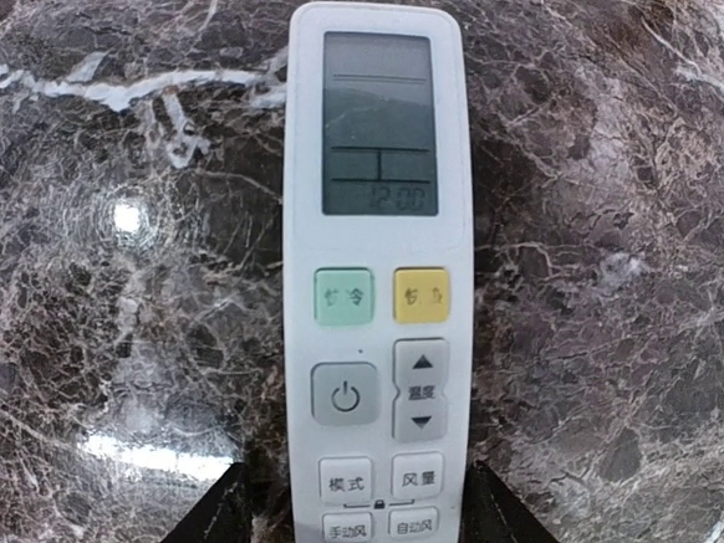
The TCP must translate sideways to align with the white remote control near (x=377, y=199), by 0.3 cm right.
The forward distance from the fingertips along the gripper's pointing direction to the white remote control is 1.2 cm.
Looking through the wrist camera, the vertical separation between the gripper's forward line and the white remote control is 6.6 cm up.
